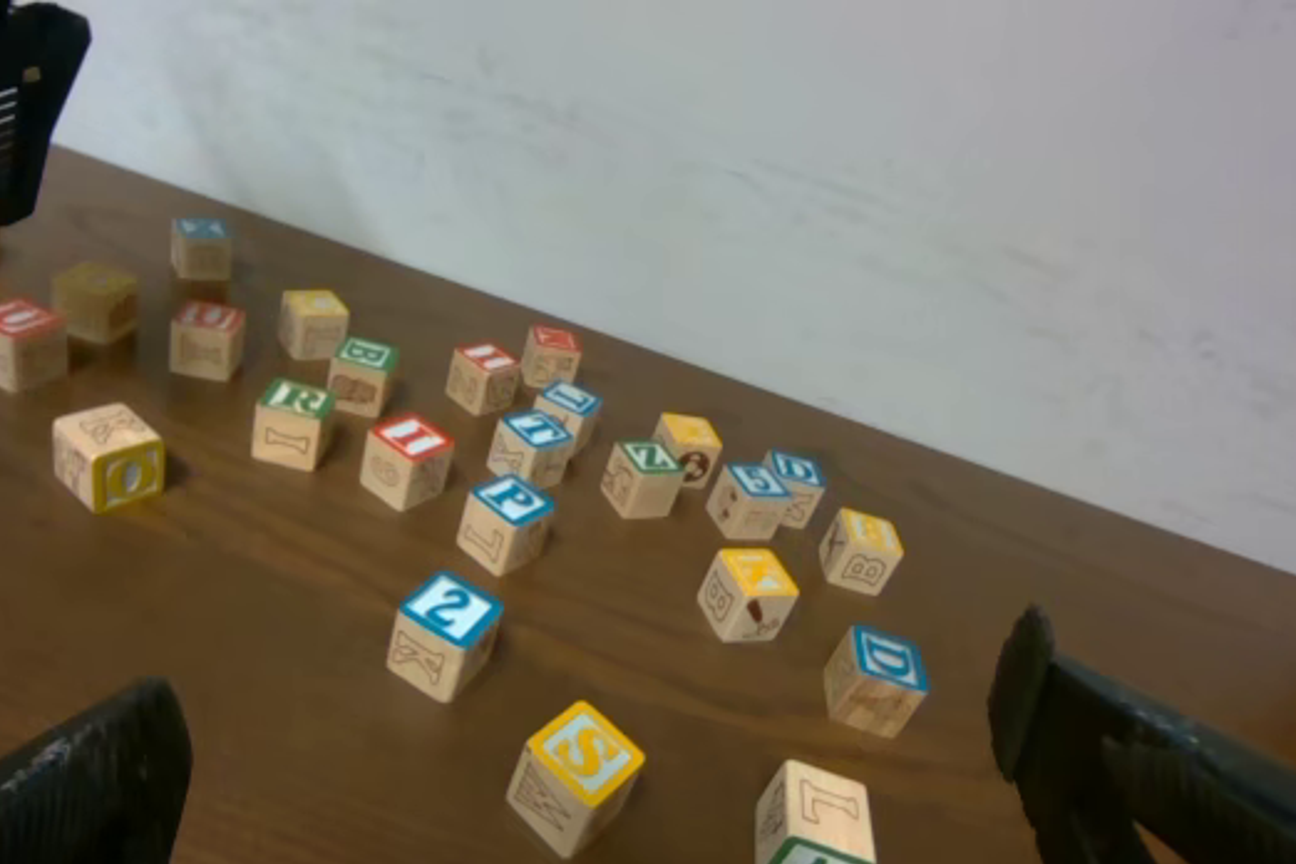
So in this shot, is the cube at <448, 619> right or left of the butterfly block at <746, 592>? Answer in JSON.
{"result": "left"}
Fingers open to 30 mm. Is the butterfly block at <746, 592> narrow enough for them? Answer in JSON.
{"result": false}
